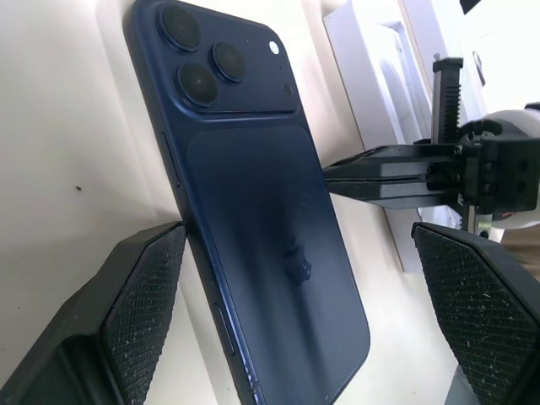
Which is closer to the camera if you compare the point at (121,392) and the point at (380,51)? point at (121,392)
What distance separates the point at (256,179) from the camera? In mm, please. 119
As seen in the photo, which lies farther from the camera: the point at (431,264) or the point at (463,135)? point at (463,135)
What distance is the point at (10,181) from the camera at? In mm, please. 78
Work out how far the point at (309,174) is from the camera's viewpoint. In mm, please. 143
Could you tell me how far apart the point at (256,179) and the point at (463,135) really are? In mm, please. 129
